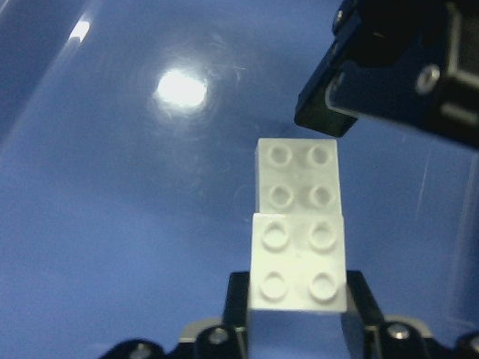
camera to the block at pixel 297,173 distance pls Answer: ~16 cm
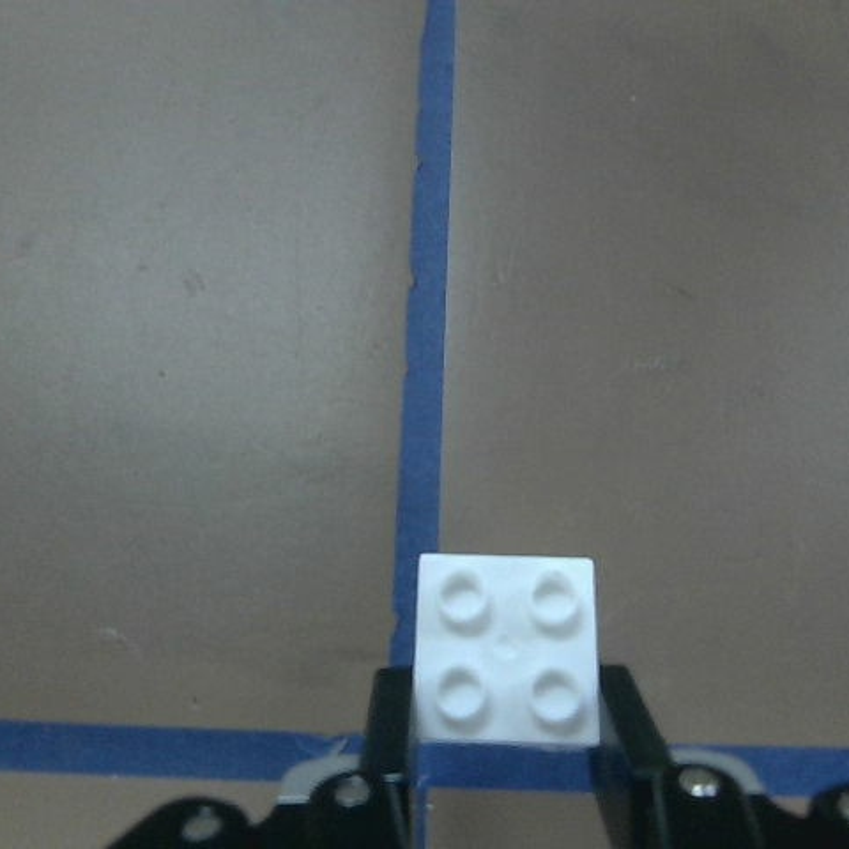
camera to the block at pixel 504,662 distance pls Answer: ~14 cm
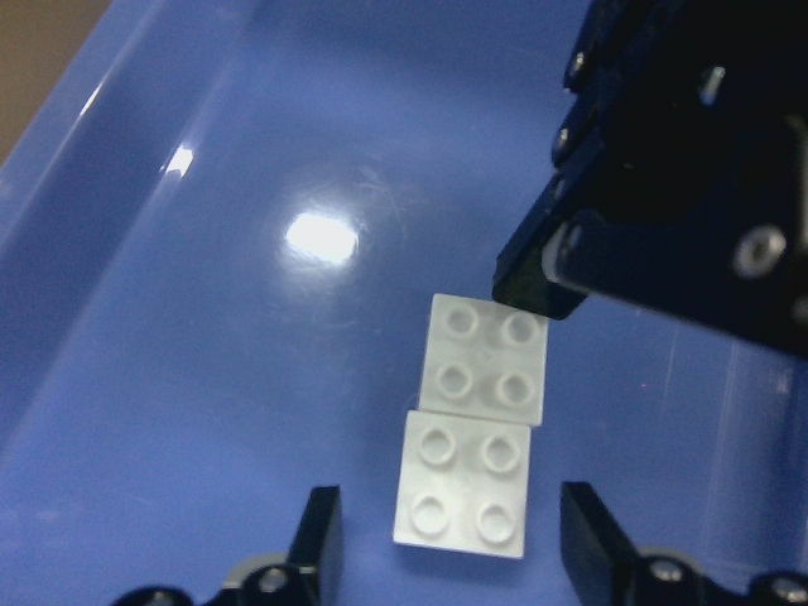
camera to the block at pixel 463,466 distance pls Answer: ~15 cm
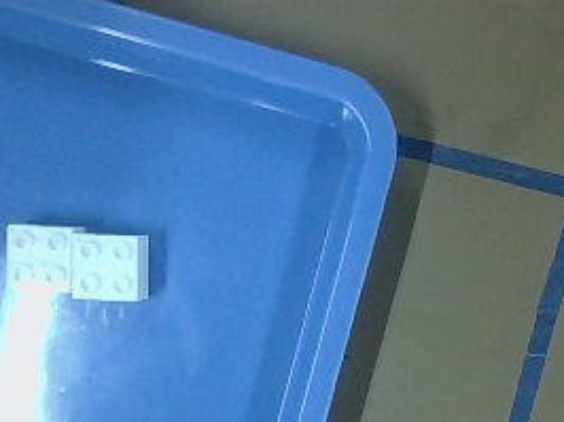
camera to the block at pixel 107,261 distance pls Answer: ~48 cm
